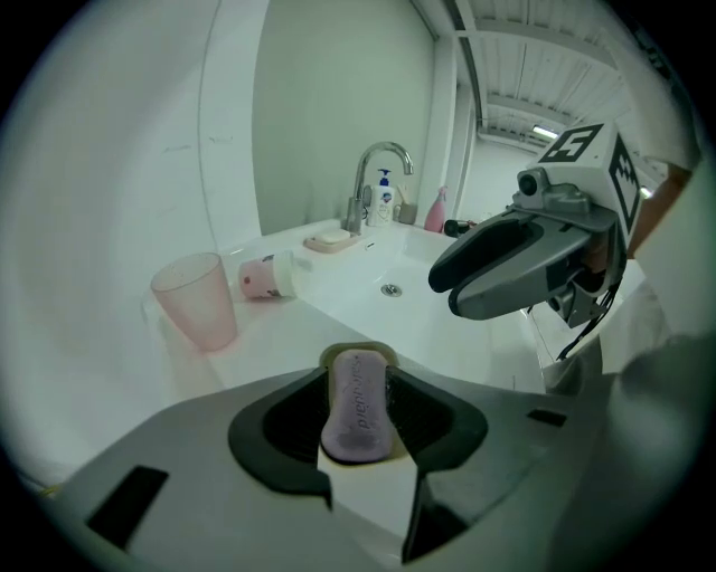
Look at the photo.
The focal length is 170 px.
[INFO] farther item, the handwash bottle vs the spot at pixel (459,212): the spot at pixel (459,212)
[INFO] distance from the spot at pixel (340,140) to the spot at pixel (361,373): 0.76 meters
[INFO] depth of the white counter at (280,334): 0.20 meters
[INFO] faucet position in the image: (360,186)
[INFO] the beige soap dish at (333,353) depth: 0.16 meters
